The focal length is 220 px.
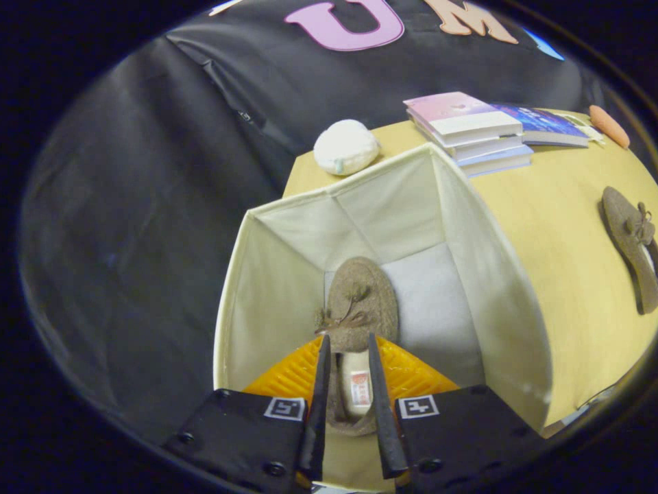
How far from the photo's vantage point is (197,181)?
1.542ft

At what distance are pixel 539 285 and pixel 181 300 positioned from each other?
64.1cm

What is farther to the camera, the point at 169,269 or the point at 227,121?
the point at 227,121

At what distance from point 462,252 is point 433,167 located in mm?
97

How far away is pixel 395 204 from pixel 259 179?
562mm

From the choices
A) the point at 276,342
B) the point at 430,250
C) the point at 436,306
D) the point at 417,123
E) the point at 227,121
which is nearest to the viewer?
the point at 276,342

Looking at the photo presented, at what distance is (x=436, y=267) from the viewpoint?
25.3 cm

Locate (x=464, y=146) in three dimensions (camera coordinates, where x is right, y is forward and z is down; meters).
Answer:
(0.207, 0.275, -0.187)

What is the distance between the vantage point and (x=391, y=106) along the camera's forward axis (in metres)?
0.564

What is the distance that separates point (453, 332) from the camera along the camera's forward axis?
0.201 meters

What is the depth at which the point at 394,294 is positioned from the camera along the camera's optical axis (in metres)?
0.254

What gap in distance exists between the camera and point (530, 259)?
19.6cm

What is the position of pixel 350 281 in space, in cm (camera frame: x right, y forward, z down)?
(2.6, 27.1, 4.9)

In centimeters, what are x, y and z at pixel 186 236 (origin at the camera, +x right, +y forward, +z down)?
(-33.2, 44.8, -3.1)

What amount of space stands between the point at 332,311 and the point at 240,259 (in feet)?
0.437

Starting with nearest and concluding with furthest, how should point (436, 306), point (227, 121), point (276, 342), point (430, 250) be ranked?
point (276, 342) → point (436, 306) → point (430, 250) → point (227, 121)

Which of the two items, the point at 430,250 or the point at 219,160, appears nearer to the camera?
the point at 430,250

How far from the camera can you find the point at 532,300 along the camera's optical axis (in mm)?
69

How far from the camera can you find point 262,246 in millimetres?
236

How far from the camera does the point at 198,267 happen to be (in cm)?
47.0

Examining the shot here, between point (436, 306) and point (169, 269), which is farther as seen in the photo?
point (169, 269)

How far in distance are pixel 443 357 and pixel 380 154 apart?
0.476 metres

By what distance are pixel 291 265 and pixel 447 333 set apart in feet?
0.665
